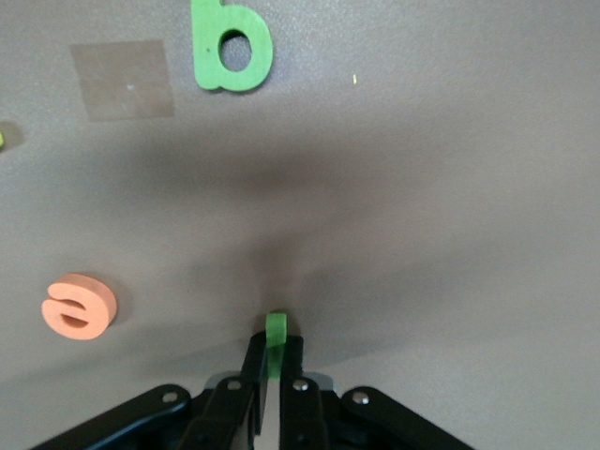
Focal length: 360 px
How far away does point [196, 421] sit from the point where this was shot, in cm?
9.4 centimetres
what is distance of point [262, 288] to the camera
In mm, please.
148 millimetres
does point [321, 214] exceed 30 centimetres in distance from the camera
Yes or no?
No
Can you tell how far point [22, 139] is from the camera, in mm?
125 millimetres
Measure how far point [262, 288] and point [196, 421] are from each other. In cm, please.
6.1 centimetres
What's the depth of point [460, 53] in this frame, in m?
0.120 metres
